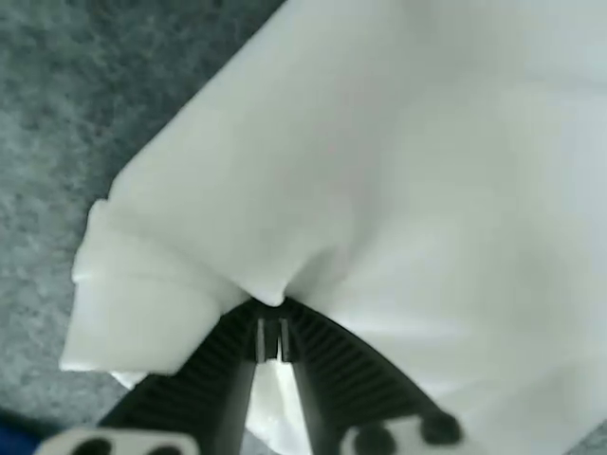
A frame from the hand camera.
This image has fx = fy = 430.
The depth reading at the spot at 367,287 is 0.16 m.
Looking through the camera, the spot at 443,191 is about 0.15 m away.
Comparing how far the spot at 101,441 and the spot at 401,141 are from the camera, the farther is the spot at 401,141.
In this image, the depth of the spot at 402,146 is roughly 0.14 m.
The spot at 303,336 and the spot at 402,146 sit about 0.07 m from each other.
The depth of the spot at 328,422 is 0.10 m.
